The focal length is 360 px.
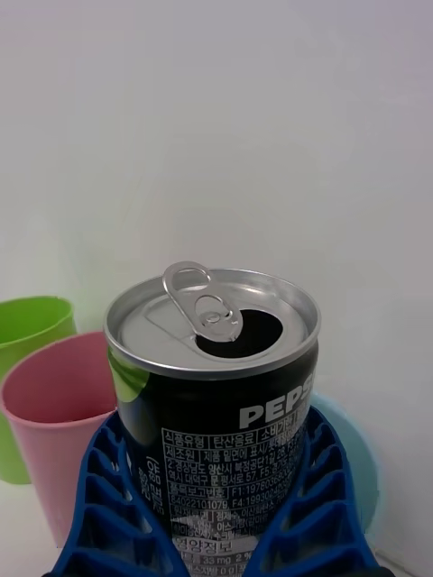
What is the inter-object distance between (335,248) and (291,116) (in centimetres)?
11.2

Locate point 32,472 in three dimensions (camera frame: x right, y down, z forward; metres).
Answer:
(-0.166, 0.168, 0.324)

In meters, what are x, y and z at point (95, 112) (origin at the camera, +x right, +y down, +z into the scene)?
(-0.135, -0.206, 0.405)

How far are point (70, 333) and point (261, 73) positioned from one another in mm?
383

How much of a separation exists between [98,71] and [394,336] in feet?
1.317

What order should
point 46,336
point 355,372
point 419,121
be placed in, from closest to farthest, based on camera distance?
point 419,121 < point 355,372 < point 46,336

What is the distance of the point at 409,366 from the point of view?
0.948 ft

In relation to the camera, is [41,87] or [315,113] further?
[41,87]

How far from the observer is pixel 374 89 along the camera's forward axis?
24.5cm

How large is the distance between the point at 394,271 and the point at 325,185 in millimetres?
87

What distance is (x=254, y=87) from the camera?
0.962ft

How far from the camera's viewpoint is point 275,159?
300 millimetres

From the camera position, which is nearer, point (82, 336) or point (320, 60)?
point (320, 60)

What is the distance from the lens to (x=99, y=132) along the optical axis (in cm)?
41.0

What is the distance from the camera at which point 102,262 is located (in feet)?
1.590

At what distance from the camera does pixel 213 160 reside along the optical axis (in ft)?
1.102

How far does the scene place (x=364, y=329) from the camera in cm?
30.0

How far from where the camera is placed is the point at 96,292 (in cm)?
52.0

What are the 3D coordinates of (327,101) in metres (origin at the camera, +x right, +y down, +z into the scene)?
(0.086, -0.143, 0.264)

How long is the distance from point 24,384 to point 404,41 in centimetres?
43.9

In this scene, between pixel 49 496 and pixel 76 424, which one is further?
pixel 49 496

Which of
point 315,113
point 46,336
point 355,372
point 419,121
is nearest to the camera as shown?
point 419,121

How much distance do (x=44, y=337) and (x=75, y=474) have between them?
0.187 meters
